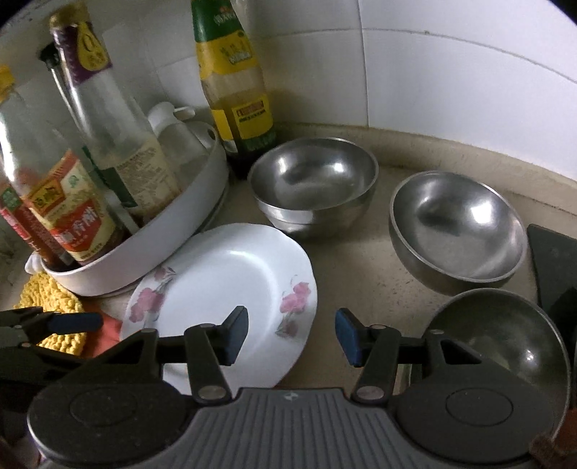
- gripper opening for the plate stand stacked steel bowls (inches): 4.0
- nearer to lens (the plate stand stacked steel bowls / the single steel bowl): single steel bowl
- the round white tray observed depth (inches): 8.9
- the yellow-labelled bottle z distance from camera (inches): 9.4
